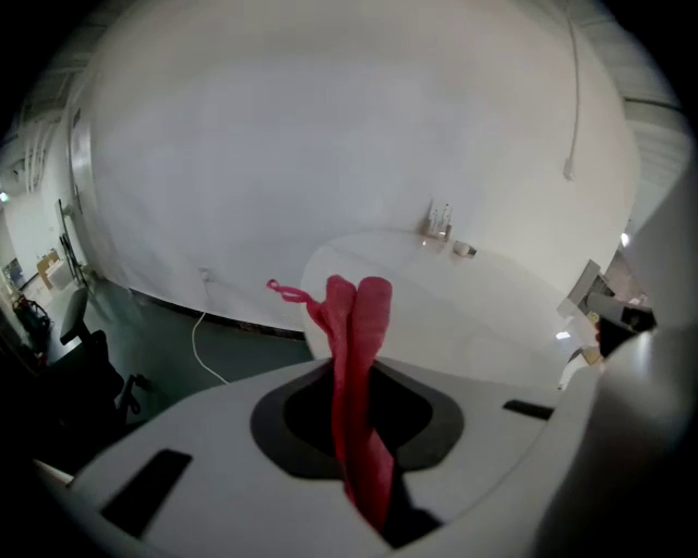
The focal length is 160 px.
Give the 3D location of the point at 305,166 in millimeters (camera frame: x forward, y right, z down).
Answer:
(434, -129, -343)

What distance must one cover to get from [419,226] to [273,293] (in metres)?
0.662

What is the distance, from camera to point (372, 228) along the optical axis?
21.47 inches

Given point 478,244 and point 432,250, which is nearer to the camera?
point 432,250

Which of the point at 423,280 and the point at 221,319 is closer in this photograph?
the point at 423,280

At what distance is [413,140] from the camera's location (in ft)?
1.272

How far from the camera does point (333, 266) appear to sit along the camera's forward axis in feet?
0.981

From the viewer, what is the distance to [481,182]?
1.459ft

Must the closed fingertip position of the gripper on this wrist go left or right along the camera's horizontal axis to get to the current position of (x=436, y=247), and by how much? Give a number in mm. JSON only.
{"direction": "right", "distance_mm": 267}

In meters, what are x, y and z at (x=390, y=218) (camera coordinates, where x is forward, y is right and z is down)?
(0.530, 0.144, -0.206)

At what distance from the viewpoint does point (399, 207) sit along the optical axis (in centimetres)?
51.1

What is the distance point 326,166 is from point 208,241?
0.562 m

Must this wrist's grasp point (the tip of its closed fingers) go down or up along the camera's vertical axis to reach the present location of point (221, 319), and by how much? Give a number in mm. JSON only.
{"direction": "down", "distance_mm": 190}

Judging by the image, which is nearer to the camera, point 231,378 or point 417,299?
point 417,299

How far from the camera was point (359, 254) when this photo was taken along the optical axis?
1.137 ft

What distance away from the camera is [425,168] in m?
0.436

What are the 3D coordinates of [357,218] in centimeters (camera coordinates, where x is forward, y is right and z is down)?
(52.9, 2.9, -20.2)

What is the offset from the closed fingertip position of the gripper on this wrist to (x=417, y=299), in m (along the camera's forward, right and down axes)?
(0.142, 0.102, -0.021)

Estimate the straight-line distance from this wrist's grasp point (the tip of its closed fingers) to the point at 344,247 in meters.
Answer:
0.281

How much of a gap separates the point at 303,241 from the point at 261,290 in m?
0.322

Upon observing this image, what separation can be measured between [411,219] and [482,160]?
1.130 ft

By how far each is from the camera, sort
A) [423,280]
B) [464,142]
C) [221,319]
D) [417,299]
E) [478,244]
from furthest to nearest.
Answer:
[221,319]
[478,244]
[464,142]
[423,280]
[417,299]

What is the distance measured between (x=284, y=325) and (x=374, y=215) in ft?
2.214

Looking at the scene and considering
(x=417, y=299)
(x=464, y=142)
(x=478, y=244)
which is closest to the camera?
(x=417, y=299)

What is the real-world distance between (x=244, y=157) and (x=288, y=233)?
296mm

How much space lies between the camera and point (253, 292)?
69.8 cm

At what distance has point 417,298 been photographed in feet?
0.836
